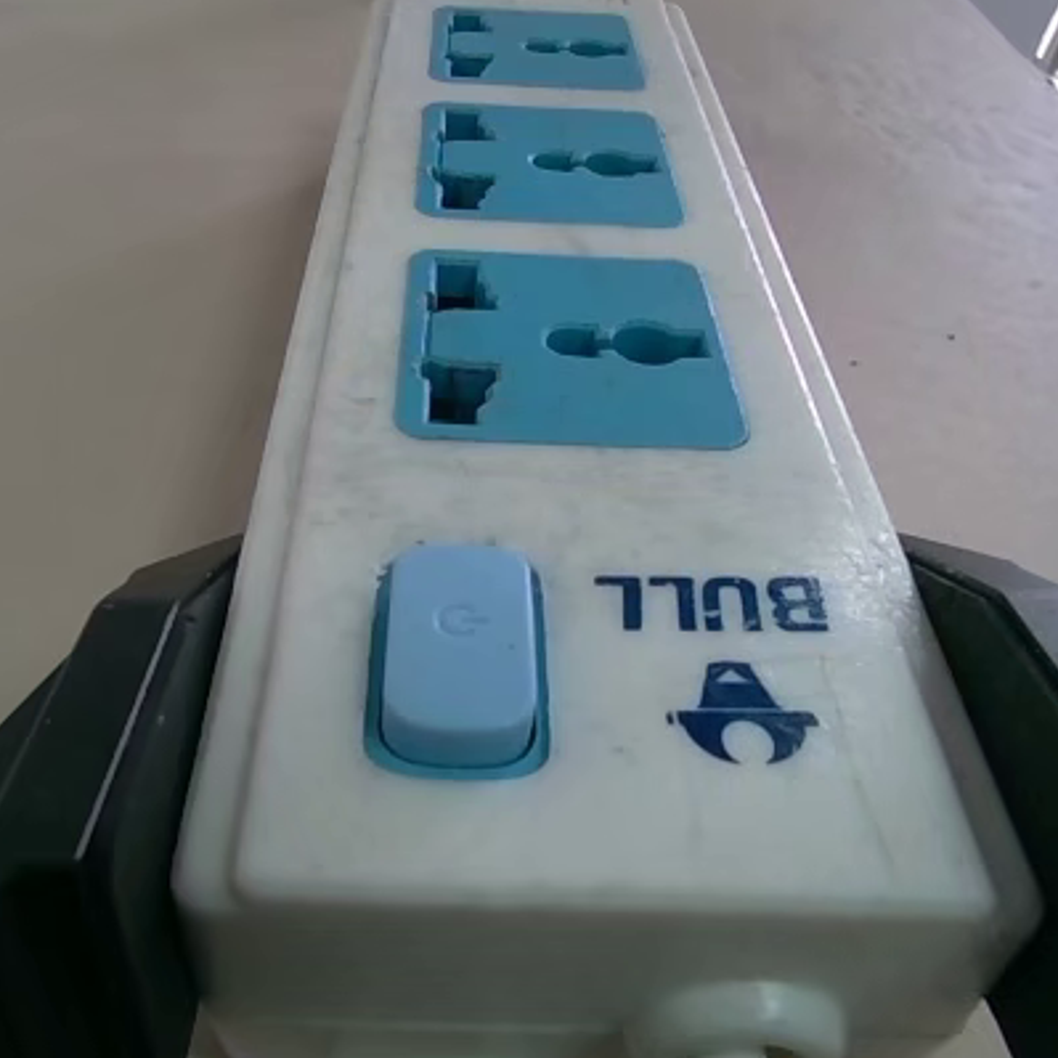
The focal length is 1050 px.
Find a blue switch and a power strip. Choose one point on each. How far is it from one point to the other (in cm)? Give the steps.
Blue switch: pixel (457, 709), depth ≈ 7.0 cm
Power strip: pixel (592, 780), depth ≈ 7.1 cm
Gap in the image plane ≈ 1.0 cm
Depth gap = 7.1 − 7.0 = 0.1 cm
Distance = √(gap in the image plane² + depth gap²) = √(1.0² + 0.1²) = 1.0 cm
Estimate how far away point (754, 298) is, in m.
0.116
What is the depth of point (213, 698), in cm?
7.6
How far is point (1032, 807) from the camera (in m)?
0.068
